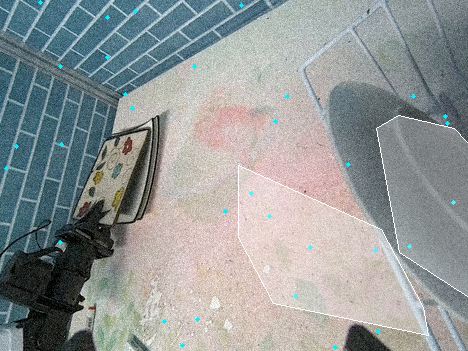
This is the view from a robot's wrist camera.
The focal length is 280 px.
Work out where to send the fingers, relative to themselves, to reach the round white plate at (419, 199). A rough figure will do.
0.11 metres to the right, then 0.01 metres up, then 0.07 metres forward
